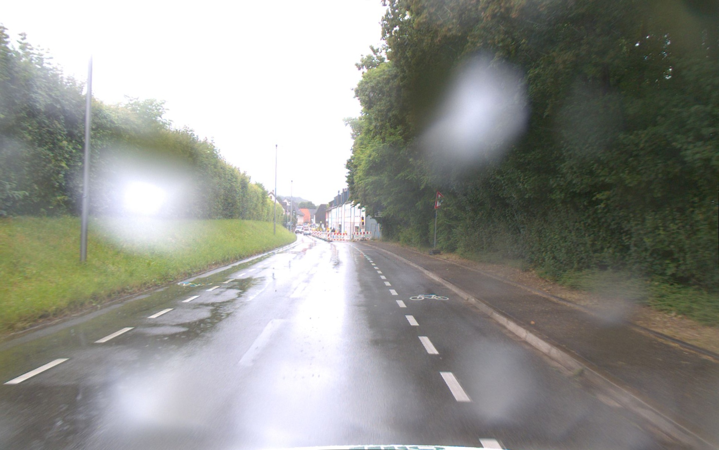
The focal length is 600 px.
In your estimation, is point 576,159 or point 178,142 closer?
point 576,159

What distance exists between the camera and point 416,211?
34.3 metres

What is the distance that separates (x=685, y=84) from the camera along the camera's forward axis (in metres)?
9.25

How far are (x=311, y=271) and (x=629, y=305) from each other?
1114 cm

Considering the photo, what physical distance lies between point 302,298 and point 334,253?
203ft

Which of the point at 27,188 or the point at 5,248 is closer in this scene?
the point at 5,248

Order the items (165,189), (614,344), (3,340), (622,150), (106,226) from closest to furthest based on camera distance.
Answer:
1. (614,344)
2. (3,340)
3. (622,150)
4. (106,226)
5. (165,189)

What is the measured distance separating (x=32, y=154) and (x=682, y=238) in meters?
14.3

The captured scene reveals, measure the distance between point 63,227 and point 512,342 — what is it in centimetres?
1199

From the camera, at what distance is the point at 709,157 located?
7.55 metres

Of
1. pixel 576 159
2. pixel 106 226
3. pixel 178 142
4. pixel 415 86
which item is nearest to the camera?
pixel 576 159

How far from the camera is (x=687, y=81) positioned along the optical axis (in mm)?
8949

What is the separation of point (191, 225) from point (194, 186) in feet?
14.6

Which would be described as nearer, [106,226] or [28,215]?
[28,215]

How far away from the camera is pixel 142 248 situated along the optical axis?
17455 millimetres

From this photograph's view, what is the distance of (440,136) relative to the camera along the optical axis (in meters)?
18.0

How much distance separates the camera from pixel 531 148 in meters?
13.6

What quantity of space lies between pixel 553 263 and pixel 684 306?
4.70 meters

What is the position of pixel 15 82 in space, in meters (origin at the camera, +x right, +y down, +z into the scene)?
(-7.95, -3.01, 13.75)

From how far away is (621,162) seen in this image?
388 inches

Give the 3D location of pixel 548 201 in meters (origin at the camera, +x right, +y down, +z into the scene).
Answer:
(4.42, -0.47, 14.62)

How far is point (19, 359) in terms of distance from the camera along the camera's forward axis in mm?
8418

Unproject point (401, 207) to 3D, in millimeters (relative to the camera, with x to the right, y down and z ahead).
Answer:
(2240, -811, 37583)
